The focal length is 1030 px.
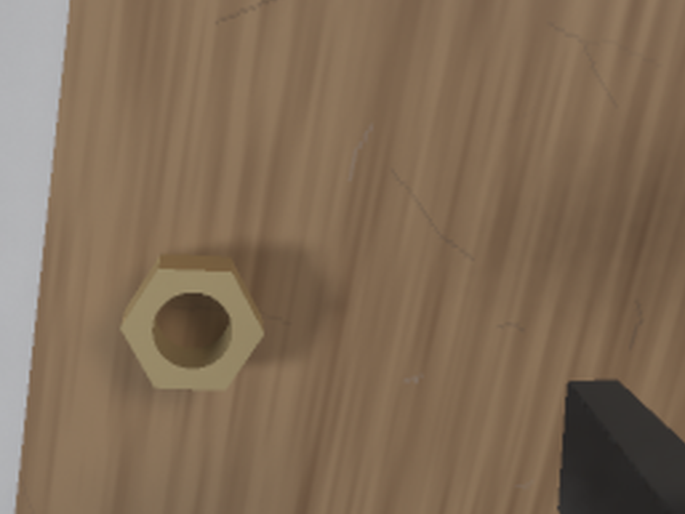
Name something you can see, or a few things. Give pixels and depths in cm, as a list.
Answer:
- nut [177, 358]: 21.5 cm

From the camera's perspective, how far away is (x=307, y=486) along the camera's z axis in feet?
0.774

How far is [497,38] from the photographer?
8.58 inches

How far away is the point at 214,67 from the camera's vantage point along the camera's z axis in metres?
0.211

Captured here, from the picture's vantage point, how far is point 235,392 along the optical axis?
228 mm
